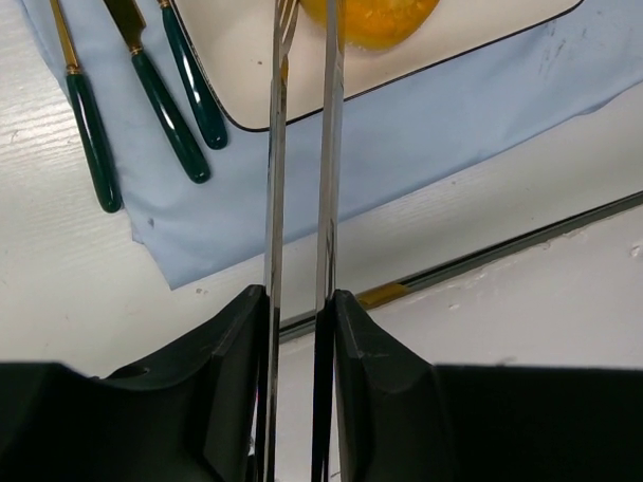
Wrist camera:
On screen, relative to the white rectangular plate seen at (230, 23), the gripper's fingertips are lower.
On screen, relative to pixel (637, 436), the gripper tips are higher.
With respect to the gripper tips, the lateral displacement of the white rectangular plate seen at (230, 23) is 4.2 cm left.
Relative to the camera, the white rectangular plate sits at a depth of 23.3 cm.
